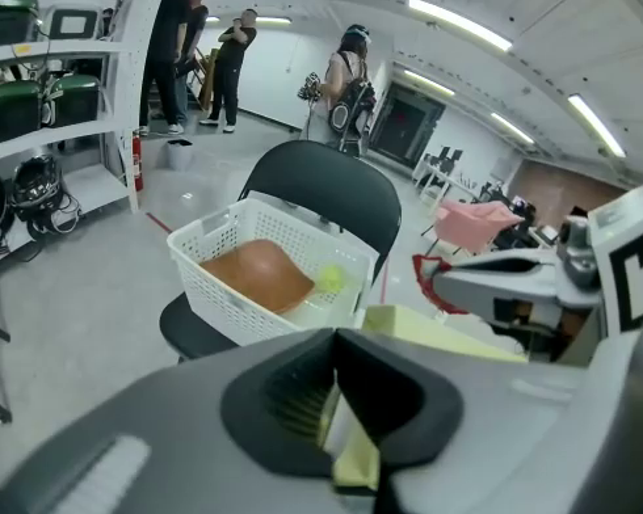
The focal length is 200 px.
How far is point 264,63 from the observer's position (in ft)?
10.31

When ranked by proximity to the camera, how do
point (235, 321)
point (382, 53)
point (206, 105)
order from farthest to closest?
point (206, 105)
point (382, 53)
point (235, 321)

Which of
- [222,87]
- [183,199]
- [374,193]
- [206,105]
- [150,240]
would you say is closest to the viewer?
[374,193]

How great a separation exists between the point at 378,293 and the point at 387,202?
948mm

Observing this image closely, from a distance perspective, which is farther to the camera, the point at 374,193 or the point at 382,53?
the point at 382,53

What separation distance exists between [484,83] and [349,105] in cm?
400.1

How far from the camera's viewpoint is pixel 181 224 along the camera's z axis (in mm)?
1170

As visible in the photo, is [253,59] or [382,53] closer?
[382,53]

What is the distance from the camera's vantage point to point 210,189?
5.167ft

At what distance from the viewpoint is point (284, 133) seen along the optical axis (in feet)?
11.68

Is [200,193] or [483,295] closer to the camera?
[483,295]

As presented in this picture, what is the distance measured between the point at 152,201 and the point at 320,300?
1.52 meters

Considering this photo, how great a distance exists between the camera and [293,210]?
1.82 metres

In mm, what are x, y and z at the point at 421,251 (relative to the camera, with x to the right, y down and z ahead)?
(1073, -45, 1978)

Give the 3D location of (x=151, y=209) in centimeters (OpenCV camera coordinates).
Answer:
(-121.6, -30.2, 114.8)

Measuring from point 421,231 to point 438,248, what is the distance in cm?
35.5

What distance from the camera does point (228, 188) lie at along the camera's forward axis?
5.579ft

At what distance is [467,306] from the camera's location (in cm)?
13.6

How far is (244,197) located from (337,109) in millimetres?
1034

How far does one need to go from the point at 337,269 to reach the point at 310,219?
1387 millimetres

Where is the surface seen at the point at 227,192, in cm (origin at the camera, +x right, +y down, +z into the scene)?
(-85.8, -57.0, 164.4)

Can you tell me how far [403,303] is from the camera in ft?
4.27

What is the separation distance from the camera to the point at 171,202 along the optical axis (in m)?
1.27
